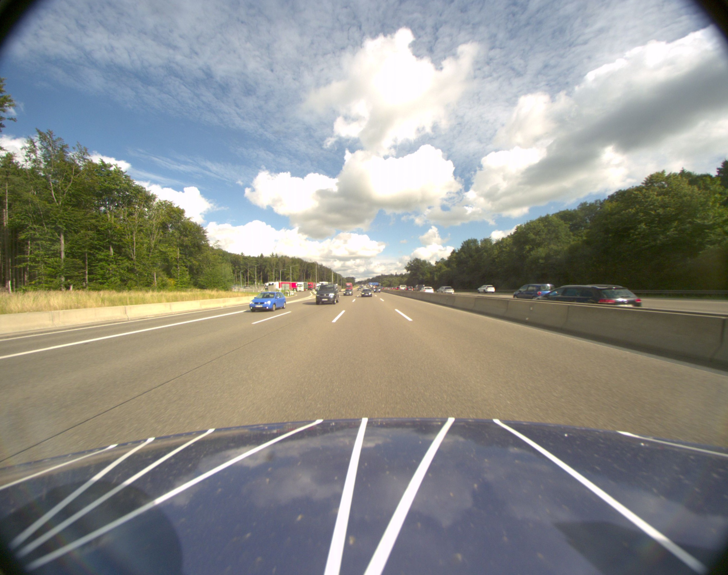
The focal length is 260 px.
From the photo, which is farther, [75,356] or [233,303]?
[233,303]

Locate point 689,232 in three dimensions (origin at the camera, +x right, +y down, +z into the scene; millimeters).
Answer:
(35676, -6377, 28177)

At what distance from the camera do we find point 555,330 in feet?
27.5

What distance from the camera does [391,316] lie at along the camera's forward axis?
47.0 ft

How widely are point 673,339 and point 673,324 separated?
302mm

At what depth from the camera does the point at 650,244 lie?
29199 mm

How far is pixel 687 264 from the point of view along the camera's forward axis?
2741 cm

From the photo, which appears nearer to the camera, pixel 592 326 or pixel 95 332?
pixel 592 326

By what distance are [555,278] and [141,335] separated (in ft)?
190

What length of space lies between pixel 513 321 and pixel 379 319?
597cm

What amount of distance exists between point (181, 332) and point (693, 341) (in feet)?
49.4

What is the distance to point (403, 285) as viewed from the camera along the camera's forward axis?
7129 centimetres

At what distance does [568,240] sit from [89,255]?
302 ft

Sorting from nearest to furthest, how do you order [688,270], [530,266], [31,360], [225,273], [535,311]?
[31,360]
[535,311]
[688,270]
[530,266]
[225,273]

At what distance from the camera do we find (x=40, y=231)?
36.7m

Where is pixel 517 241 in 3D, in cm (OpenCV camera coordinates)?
(3377, -1076, 5670)

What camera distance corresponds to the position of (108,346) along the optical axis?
821 centimetres

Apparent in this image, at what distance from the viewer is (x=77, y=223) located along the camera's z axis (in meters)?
37.9

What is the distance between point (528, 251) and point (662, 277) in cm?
2997

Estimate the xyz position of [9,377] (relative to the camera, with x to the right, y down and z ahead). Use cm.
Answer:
(-738, 181, 531)

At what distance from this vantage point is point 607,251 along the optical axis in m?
38.3

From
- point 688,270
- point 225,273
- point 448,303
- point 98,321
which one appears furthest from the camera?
point 225,273
